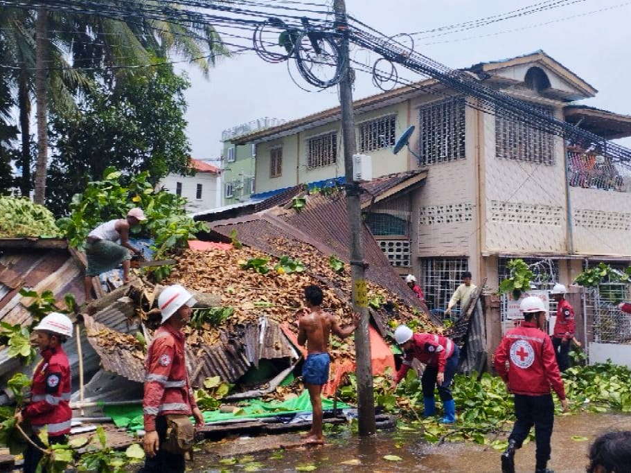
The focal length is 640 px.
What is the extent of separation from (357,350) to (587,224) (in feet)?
39.0

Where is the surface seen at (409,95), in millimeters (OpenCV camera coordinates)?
(2451, -3673, 16632)

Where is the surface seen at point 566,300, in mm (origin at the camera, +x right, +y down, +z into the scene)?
(4566, 1174, 11487)

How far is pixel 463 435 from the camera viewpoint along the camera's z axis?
7.29 m

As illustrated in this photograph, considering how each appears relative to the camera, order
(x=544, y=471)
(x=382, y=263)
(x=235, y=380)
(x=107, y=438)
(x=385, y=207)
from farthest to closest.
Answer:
1. (x=385, y=207)
2. (x=382, y=263)
3. (x=235, y=380)
4. (x=107, y=438)
5. (x=544, y=471)

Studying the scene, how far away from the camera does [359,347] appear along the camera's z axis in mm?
7432

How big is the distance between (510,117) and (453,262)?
3.76 m

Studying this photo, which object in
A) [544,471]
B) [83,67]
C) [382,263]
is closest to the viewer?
[544,471]

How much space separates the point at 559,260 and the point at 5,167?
16.9 meters

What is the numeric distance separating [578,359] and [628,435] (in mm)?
10245

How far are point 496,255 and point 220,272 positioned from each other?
291 inches

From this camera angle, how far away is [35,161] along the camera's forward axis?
71.3 feet

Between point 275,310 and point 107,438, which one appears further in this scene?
point 275,310

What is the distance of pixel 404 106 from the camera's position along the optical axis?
17.0 m

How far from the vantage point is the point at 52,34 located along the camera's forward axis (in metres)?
18.6

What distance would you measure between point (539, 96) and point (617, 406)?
9559 millimetres

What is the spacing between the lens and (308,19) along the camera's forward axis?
9.01 m

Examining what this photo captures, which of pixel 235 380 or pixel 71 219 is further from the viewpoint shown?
pixel 71 219

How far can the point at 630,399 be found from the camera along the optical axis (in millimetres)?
8947

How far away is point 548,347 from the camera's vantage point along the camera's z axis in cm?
557

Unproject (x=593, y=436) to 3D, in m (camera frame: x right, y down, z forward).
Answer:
(3.23, 2.32, 7.29)

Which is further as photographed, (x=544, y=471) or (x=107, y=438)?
(x=107, y=438)

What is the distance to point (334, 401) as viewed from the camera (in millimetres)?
8133
